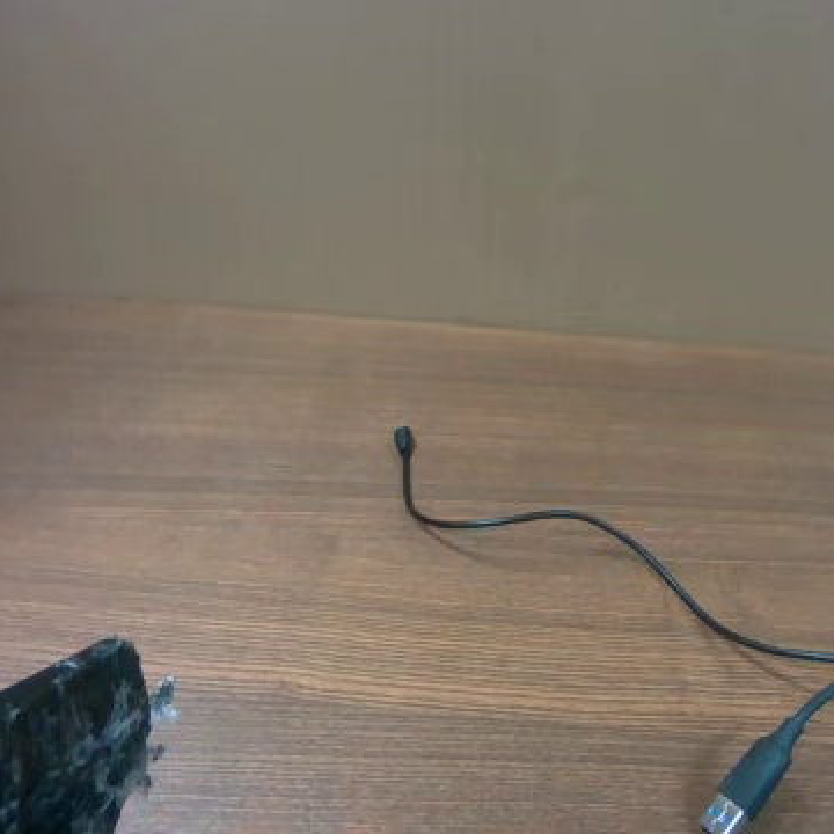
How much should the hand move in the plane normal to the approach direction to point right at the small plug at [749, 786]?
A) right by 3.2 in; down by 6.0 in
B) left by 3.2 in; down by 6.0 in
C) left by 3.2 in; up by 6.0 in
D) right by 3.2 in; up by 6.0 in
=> A) right by 3.2 in; down by 6.0 in
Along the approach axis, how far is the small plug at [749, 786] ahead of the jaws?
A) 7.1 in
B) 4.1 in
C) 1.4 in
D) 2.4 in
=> B) 4.1 in
